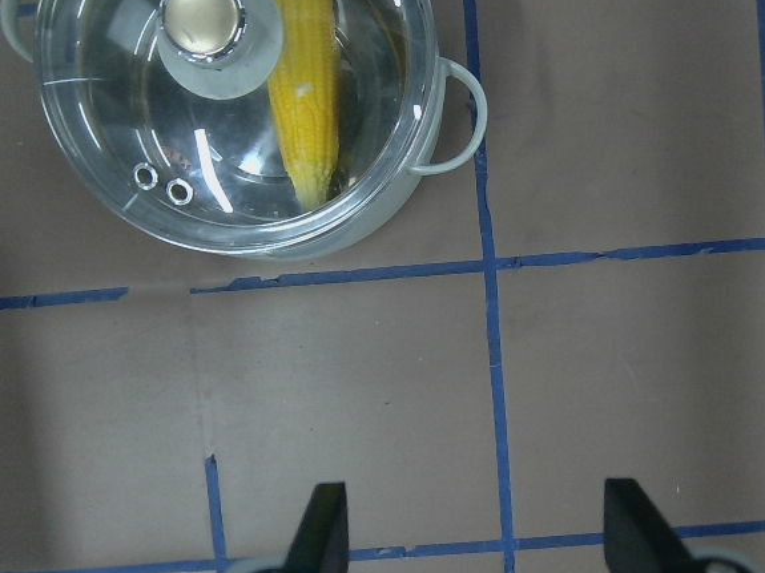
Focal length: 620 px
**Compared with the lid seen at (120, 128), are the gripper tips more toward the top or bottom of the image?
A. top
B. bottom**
B. bottom

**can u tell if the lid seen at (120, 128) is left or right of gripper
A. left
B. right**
A. left

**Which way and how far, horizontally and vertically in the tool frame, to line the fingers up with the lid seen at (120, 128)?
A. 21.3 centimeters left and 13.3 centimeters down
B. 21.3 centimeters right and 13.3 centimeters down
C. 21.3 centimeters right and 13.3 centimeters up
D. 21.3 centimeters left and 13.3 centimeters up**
D. 21.3 centimeters left and 13.3 centimeters up

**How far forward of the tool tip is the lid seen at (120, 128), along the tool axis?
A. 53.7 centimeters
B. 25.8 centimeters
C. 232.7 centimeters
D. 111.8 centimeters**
B. 25.8 centimeters

